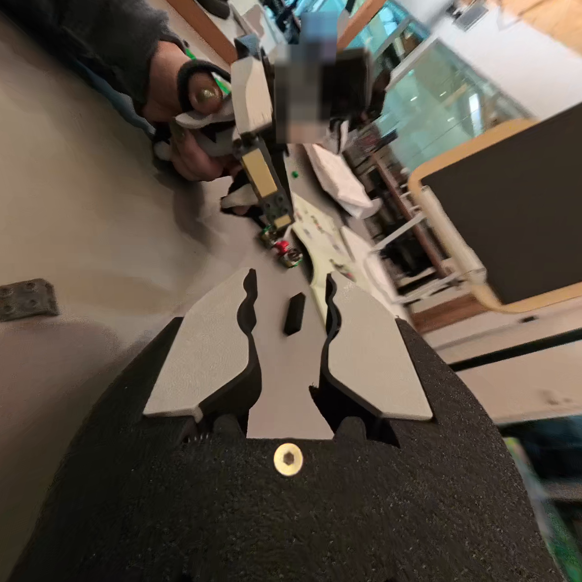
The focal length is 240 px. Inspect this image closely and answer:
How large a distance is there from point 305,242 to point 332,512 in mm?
308

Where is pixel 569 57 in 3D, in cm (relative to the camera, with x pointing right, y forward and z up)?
(338.2, 296.3, 283.0)

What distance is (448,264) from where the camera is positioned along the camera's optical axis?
3178mm

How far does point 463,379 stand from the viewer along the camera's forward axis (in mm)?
3156

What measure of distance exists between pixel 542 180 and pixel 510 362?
3.482 meters

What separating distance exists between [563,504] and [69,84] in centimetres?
390.0

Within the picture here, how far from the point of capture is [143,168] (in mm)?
198

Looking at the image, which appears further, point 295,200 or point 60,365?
point 295,200

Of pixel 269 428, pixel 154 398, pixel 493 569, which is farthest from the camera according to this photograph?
pixel 269 428

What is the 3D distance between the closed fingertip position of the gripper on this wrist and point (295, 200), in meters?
0.305

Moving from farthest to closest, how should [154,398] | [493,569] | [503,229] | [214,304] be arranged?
[503,229], [214,304], [154,398], [493,569]

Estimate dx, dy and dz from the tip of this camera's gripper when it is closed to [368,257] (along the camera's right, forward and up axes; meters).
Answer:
(0.182, 0.429, 0.069)

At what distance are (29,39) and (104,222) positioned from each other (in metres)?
0.154

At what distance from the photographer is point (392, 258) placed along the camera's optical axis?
2325 millimetres

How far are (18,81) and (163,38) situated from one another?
10.0 cm

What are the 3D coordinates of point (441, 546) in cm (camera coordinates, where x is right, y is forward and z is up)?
(2.4, 3.9, -4.1)

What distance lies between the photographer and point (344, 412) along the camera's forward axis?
70mm

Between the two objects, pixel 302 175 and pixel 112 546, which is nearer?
pixel 112 546

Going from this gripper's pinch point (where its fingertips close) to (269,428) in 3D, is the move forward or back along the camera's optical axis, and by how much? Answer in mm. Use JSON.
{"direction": "forward", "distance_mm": 29}

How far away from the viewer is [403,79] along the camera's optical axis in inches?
187.09

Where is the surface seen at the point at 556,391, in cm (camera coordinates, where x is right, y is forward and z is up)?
(284.9, 261.5, -107.3)

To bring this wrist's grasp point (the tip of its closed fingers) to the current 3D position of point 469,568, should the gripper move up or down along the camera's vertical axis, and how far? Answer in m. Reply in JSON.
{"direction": "down", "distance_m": 0.052}

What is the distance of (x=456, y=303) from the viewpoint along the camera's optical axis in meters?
2.209

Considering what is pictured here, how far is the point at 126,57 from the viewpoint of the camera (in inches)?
7.07

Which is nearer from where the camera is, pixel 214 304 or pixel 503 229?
pixel 214 304

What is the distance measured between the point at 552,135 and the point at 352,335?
0.616 meters

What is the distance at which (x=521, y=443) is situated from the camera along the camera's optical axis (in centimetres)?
277.8
